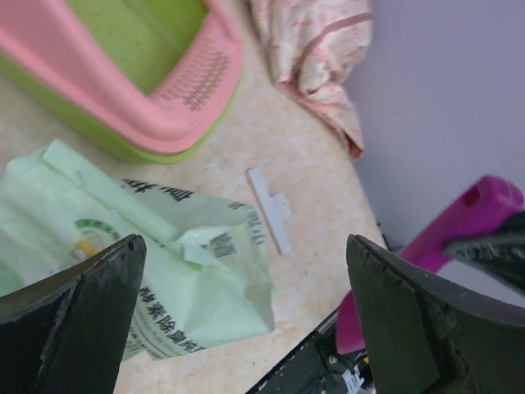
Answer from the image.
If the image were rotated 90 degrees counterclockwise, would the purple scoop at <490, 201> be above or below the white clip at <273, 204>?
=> above
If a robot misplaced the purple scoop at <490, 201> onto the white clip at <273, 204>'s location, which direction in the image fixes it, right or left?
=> right
